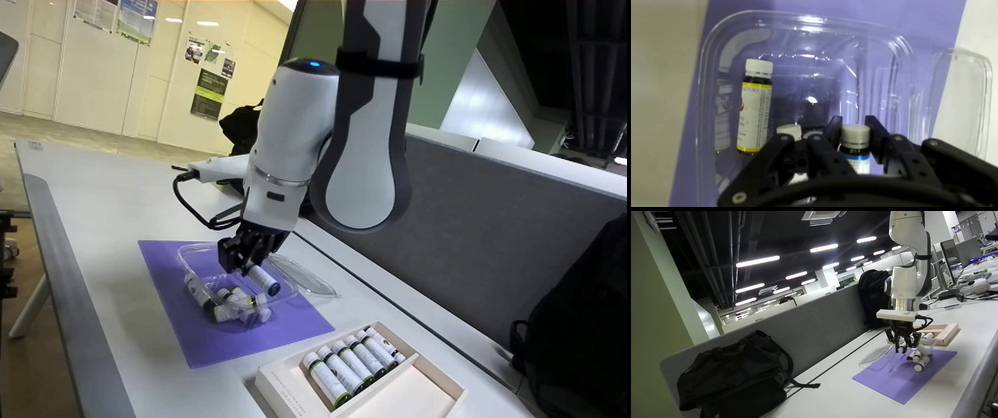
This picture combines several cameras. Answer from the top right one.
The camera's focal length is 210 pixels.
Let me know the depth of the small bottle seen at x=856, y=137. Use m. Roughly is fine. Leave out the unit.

0.14

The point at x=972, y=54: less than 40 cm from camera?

Yes

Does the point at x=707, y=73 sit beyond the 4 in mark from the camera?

Yes

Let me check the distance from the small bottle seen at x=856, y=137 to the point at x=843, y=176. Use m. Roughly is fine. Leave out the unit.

0.06

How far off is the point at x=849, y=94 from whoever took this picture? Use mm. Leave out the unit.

224

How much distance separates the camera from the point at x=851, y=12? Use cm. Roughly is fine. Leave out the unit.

22

